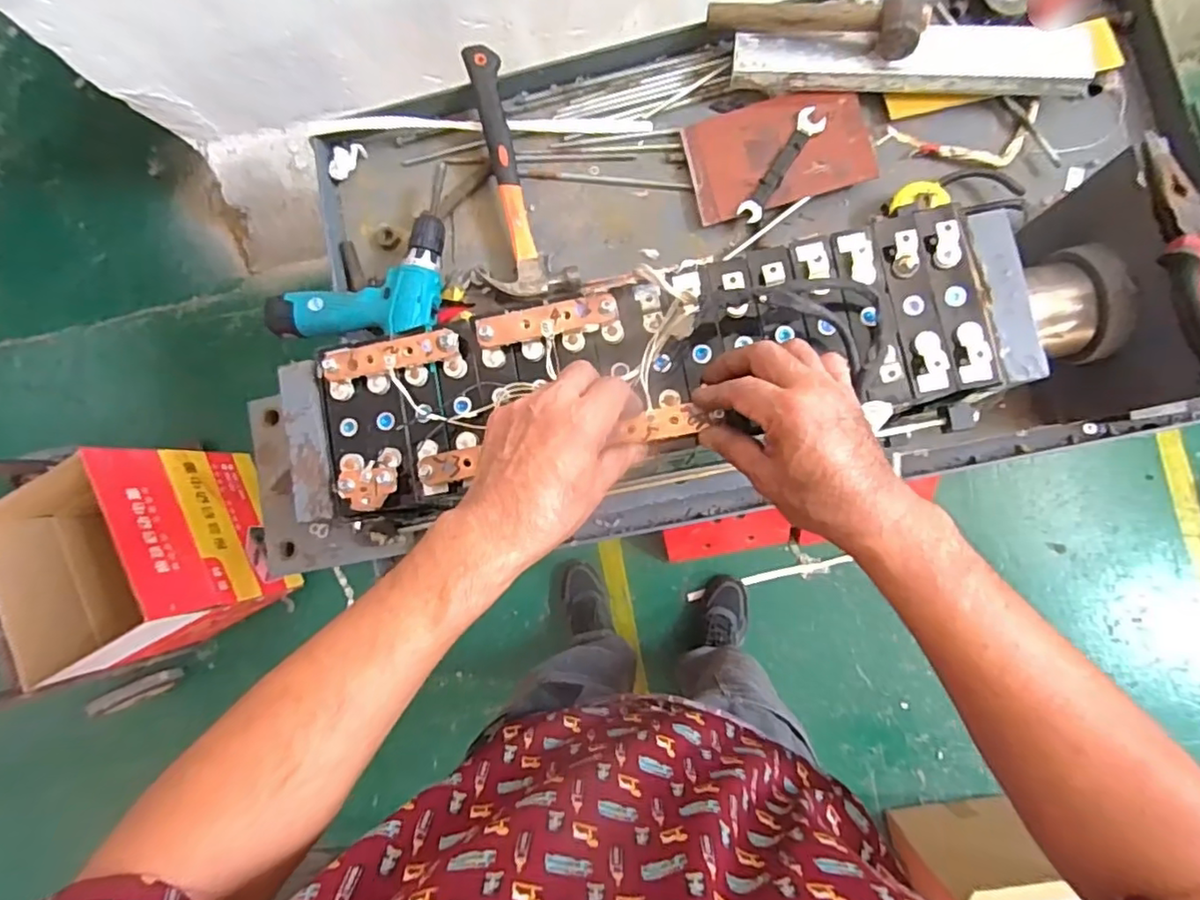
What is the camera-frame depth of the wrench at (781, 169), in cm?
74.2
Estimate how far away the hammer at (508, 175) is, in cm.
77.6
